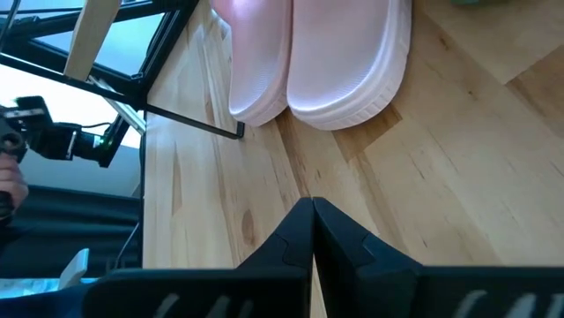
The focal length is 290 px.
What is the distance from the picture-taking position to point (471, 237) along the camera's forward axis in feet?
0.414

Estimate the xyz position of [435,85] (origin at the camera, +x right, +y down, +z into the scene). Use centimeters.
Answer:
(8.0, -4.0, 15.4)

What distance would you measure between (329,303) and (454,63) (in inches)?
5.40

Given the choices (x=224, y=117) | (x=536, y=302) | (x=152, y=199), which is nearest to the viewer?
(x=536, y=302)

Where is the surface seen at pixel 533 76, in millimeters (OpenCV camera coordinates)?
(107, -36, 123)

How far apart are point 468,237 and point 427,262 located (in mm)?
22

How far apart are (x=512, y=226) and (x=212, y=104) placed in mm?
323

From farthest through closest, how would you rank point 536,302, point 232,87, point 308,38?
point 232,87, point 308,38, point 536,302

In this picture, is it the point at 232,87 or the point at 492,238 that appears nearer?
the point at 492,238

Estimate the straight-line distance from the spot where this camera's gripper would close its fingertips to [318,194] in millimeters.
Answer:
90

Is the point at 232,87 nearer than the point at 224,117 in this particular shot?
Yes

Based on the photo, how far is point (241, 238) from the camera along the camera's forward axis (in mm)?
251

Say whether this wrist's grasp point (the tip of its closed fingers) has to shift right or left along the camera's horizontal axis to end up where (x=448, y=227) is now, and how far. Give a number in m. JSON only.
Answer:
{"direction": "right", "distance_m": 0.065}

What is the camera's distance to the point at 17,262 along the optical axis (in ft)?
5.138

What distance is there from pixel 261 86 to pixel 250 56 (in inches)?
1.79

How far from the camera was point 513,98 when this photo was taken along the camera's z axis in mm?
126

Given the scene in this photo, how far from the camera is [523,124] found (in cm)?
12.1

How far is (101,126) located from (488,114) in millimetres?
847

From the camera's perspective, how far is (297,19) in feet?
0.697

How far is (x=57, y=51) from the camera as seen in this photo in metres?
0.514

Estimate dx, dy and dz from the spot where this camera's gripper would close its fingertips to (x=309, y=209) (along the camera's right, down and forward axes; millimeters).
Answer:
(-3, -3, -18)

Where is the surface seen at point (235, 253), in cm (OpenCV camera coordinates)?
(-4.5, 8.3, 25.3)

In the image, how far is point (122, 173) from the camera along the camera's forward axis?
240.3 cm

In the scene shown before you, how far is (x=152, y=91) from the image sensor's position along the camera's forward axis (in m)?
0.606

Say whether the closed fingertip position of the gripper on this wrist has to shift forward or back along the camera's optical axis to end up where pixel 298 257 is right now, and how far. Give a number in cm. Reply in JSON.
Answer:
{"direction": "back", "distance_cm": 4.7}

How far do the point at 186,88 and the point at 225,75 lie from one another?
0.127m

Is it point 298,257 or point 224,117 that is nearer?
point 298,257
